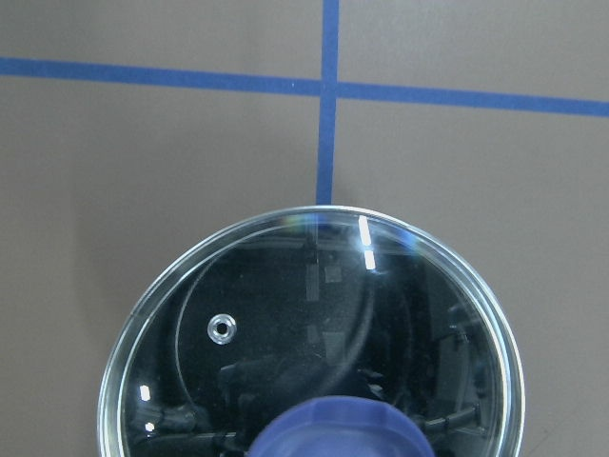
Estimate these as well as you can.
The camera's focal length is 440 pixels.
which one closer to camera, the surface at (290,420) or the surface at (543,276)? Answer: Closer: the surface at (290,420)
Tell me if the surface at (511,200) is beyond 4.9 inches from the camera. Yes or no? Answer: Yes
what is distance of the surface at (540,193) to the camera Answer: Around 11.5 inches.
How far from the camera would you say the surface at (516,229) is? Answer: It's 11.5 inches away.
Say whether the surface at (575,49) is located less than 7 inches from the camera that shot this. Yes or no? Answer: No
